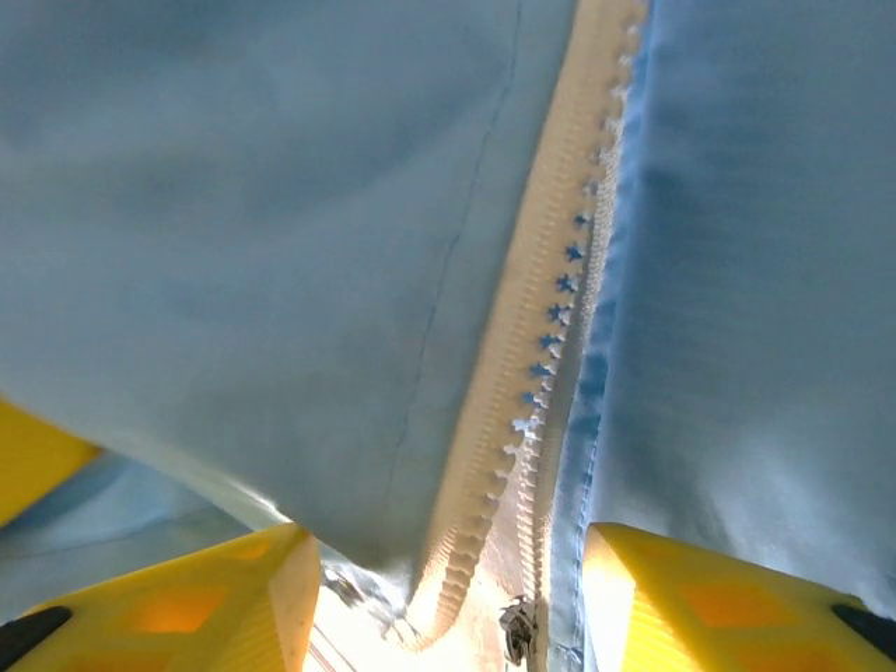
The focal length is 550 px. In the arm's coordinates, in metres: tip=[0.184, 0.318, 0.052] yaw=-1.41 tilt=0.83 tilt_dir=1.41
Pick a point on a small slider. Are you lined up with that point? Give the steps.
Small slider: pixel (520, 626)
Where the gripper would land, going straight down: (451, 550)
Gap right in the image ≈ -0.015 m (measured in the arm's xy plane; from this camera angle, the point appears right of the landing spot)
Gap up in the image ≈ -0.046 m
Image right, in the arm's axes = (cos(yaw), sin(yaw)) = (cos(-1.41), sin(-1.41)) = (0.160, -0.987)
Image up, in the arm's axes = (-sin(yaw), cos(yaw)) = (0.987, 0.160)
Move = gap right × image right + gap up × image up = -0.015 × (0.160, -0.987) + (-0.046) × (0.987, 0.160) = (-0.048, 0.007) m
Target = tip + move = (0.184, 0.318) + (-0.048, 0.007) = (0.136, 0.325) m
Distance to move = √((-0.048)² + 0.007²) = 0.049 m
Lined up (within 0.02 m)? 0.049 ≥ 0.02, so no
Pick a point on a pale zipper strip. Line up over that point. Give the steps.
Pale zipper strip: pixel (539, 350)
Where the gripper would land, going straight down: (451, 550)
Gap right in the image ≈ 0.008 m
Gap up in the image ≈ 0.034 m
Image right, in the arm's axes = (cos(yaw), sin(yaw)) = (cos(-1.41), sin(-1.41)) = (0.160, -0.987)
Image up, in the arm's axes = (-sin(yaw), cos(yaw)) = (0.987, 0.160)
Move = gap right × image right + gap up × image up = 0.008 × (0.160, -0.987) + 0.034 × (0.987, 0.160) = (0.035, -0.002) m
Target = tip + move = (0.184, 0.318) + (0.035, -0.002) = (0.219, 0.316) m
Distance to move = √(0.035² + (-0.002)²) = 0.035 m
Lined up before the move (within 0.02 m)? 0.035 ≥ 0.02, so no
